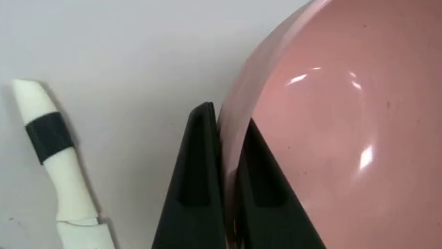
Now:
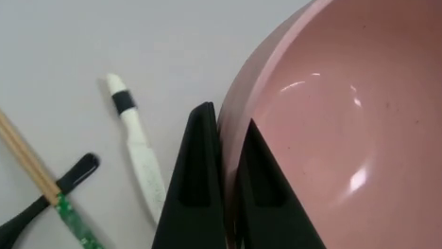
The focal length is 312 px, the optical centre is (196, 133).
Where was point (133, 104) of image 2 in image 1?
[67, 139]
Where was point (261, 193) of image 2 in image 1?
on the gripper
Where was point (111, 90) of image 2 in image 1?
[25, 113]
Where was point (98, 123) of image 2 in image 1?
[8, 180]
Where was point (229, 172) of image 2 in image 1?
on the gripper
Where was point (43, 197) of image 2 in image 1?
out of view
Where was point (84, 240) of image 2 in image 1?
out of view
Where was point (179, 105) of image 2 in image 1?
[153, 124]
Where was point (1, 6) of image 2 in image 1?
out of view
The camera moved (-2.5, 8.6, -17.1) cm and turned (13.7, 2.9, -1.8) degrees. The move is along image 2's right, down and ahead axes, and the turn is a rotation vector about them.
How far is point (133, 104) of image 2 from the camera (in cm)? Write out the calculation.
Same point in image 1: (67, 139)
Lens distortion: small
Without the rotation = (67, 139) rotated by (-13.7, -2.9, 1.8) degrees = (42, 212)
Disparity in y = 212 - 104 = 108 px
Pixels from centre = 212 - 133 = 79 px
Depth = (focal length · move down - pixels from centre · move ahead) / disparity = (312 · 8.6 - 79 · (-17.1)) / 108 = (2683.2 - (-1350.9)) / 108 = 4034.1 / 108 = 37.4 cm
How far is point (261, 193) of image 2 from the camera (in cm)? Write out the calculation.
Same point in image 1: it moves with the camera, so can't triangulate
Depth by eye ≈ 8.6 cm
